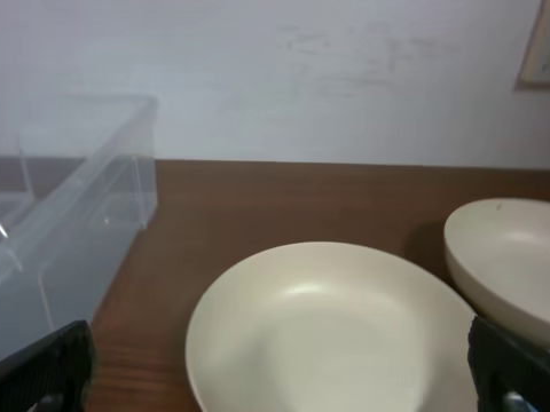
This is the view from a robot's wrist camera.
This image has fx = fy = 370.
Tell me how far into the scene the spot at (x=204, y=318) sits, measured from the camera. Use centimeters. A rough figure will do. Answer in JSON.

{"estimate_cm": 28}

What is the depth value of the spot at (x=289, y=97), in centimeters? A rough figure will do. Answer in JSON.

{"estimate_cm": 58}

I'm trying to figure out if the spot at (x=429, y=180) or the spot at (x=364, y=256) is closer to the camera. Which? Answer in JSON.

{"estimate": "spot at (x=364, y=256)"}

